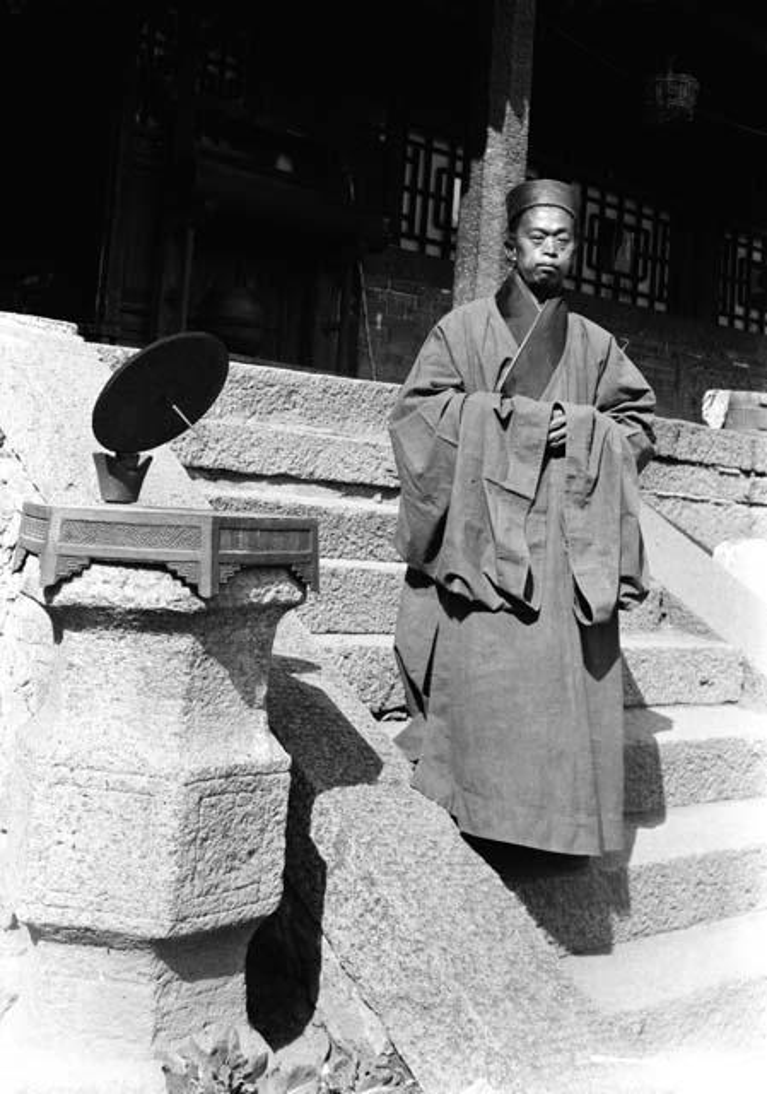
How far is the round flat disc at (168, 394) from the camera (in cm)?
274.8
